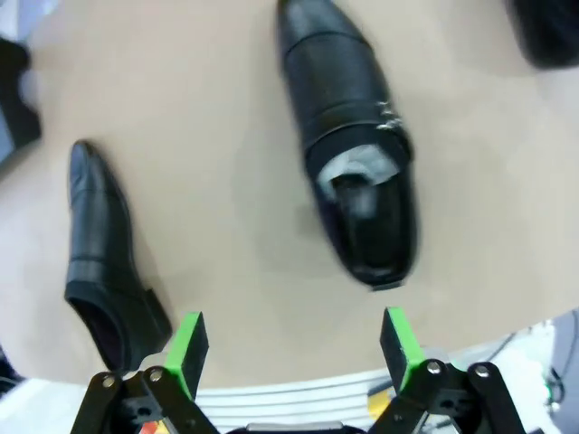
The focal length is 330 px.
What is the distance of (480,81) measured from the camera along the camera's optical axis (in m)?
0.253

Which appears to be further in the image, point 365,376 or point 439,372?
point 365,376

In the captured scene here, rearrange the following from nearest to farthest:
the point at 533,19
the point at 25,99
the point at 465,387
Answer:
the point at 465,387 → the point at 533,19 → the point at 25,99

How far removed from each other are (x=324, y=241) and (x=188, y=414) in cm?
25.3

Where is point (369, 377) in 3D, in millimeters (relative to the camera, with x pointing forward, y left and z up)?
(500, -134, -256)

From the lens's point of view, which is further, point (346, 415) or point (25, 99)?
point (346, 415)

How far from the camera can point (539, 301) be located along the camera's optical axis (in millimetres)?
288

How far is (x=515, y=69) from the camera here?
24.1cm

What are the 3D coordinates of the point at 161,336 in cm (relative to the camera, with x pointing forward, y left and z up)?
(35.2, 15.0, -13.2)

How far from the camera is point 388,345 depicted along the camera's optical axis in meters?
0.122

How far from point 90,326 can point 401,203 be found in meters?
0.342

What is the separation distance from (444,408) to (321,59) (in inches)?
9.31

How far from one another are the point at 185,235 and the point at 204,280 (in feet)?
0.181

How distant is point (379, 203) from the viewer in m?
0.232

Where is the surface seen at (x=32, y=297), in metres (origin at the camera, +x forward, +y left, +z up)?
(0.446, 0.456, -0.129)

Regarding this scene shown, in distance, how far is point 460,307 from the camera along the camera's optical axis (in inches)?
12.15

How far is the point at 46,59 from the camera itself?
1.099ft

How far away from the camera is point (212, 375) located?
1.286 ft

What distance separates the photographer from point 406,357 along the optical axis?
3.85 inches

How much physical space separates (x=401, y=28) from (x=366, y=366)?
35.7 cm

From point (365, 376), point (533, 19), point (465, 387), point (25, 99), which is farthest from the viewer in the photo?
point (365, 376)

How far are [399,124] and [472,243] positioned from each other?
0.515 feet
